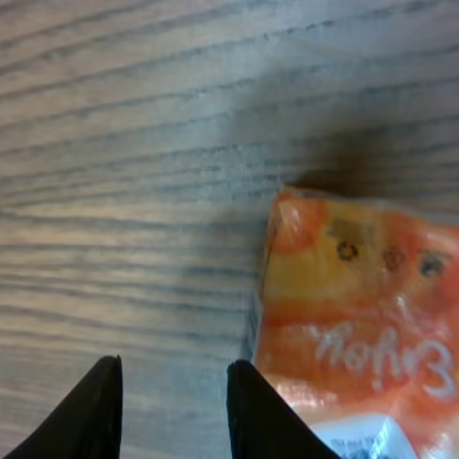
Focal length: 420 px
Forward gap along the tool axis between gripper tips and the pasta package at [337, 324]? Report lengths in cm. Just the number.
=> 0.8
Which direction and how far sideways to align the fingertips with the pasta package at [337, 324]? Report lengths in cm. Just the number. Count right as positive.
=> +3.8
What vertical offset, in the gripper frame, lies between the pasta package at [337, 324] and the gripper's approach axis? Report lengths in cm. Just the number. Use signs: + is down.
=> -0.9
